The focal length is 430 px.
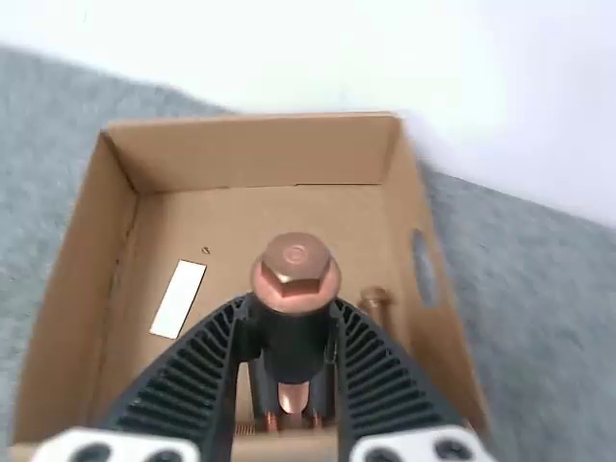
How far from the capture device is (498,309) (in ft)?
0.919

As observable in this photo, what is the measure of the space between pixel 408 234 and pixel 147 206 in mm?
183

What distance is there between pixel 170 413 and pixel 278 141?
226 millimetres

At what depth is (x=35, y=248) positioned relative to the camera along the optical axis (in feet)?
0.952

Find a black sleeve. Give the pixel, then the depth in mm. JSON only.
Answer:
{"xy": [290, 344], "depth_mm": 112}

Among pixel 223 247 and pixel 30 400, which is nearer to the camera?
pixel 30 400

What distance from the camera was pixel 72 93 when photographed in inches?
14.91

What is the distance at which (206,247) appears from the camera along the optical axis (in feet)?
0.961

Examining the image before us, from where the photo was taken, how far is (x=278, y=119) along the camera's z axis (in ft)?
0.892

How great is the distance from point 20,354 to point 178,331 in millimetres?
90

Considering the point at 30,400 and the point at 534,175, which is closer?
the point at 30,400

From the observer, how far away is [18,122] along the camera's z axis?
35.7 centimetres

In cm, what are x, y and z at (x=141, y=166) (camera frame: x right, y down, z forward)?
(-11.9, -4.4, 29.4)

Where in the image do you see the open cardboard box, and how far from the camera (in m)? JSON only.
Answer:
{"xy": [250, 150], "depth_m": 0.291}

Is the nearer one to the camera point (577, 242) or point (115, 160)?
point (115, 160)

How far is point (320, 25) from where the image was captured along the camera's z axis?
28.7cm

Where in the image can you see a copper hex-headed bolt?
[296, 270]

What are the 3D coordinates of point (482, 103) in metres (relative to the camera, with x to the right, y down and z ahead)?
(0.109, -0.084, 0.286)

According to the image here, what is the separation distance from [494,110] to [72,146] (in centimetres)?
31.5

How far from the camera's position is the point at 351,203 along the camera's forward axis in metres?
0.320
